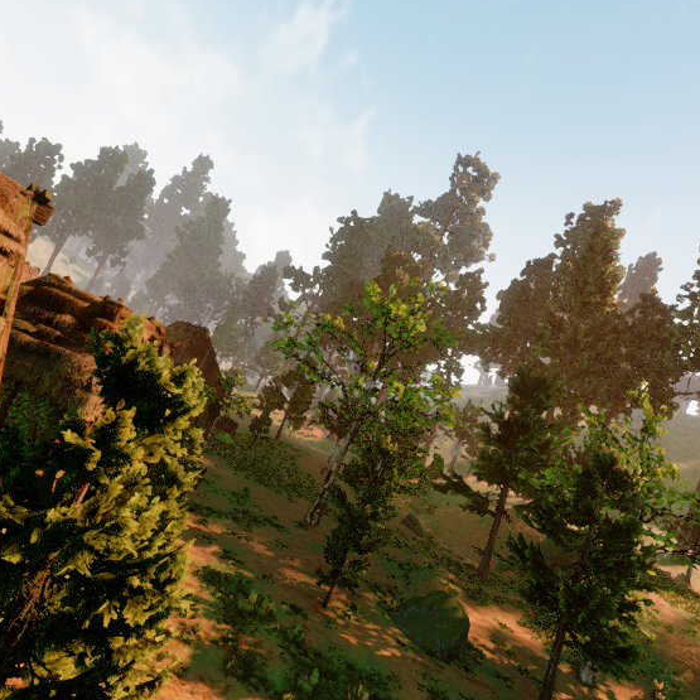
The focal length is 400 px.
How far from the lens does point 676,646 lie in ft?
61.5

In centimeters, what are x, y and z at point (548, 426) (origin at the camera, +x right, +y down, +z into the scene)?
(1265, 489, 2549)

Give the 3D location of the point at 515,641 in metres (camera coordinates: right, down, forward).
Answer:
(7.22, 12.68, 17.53)

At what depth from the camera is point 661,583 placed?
25.5 m

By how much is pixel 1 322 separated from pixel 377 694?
489 inches

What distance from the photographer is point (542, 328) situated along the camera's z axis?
154 ft

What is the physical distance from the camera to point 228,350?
252 ft

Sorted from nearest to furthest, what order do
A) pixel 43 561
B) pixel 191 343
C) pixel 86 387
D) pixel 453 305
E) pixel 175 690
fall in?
pixel 43 561
pixel 175 690
pixel 86 387
pixel 191 343
pixel 453 305

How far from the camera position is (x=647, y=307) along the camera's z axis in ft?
131

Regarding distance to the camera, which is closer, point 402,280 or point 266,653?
point 266,653

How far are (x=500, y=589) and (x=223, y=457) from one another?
736 inches

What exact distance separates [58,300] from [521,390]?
2639 cm

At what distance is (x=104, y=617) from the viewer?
12.1 ft

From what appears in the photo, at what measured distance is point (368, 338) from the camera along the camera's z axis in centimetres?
5816

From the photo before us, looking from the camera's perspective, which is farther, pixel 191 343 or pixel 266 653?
pixel 191 343

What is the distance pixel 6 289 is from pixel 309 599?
12815 millimetres

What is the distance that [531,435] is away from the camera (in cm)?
2499

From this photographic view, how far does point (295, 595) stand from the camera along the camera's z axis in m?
14.0

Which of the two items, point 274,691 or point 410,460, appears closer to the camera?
point 274,691

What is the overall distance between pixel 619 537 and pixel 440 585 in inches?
348

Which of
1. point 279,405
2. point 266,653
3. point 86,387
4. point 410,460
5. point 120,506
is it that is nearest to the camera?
point 120,506

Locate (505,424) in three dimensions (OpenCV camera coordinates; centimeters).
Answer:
(961, 459, 2476)

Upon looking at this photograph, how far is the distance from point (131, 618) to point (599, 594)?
12.6m
